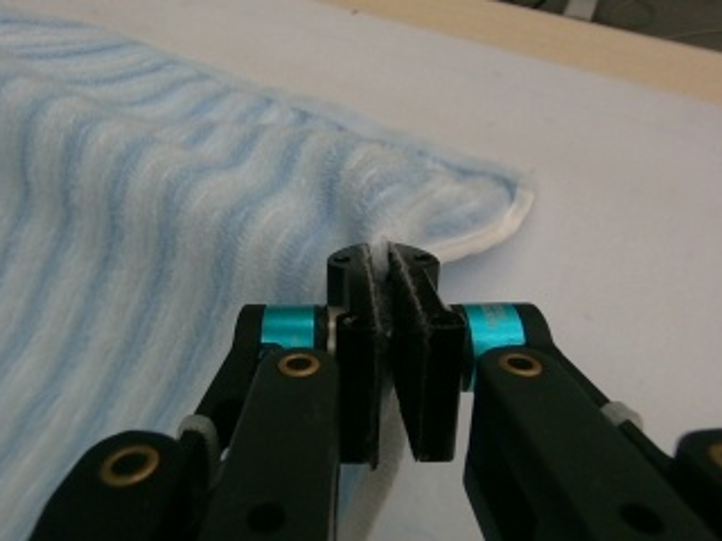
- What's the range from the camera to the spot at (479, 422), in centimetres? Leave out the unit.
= 7
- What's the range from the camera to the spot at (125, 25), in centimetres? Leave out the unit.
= 26
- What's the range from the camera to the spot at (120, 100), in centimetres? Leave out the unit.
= 19
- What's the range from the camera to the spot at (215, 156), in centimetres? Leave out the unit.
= 17
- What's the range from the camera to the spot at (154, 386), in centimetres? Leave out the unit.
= 13
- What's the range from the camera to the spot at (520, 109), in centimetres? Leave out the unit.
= 21
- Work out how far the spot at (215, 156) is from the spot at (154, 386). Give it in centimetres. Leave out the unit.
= 9
